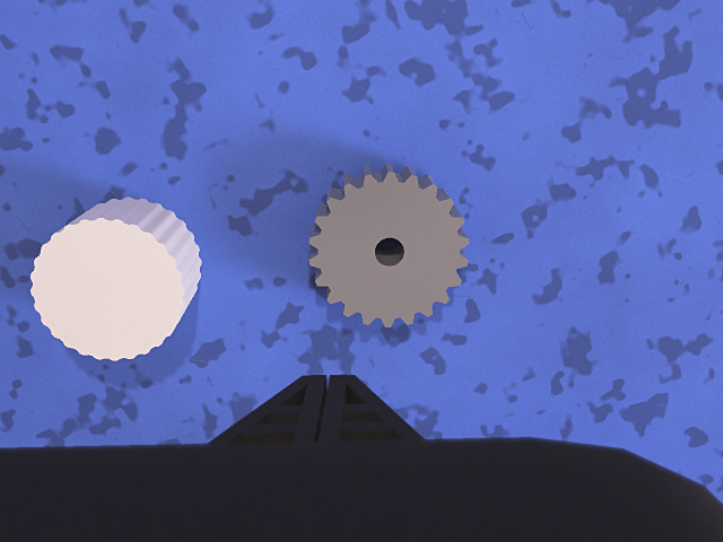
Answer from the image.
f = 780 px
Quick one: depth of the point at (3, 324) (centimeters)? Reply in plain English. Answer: The distance between the lens and the point at (3, 324) is 23.2cm.
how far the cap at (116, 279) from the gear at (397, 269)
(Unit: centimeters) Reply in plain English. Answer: The cap at (116, 279) and the gear at (397, 269) are 7.3cm apart.
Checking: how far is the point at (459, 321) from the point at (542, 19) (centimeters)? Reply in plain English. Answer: Taking depth into account, the point at (459, 321) and the point at (542, 19) are 9.0cm apart.
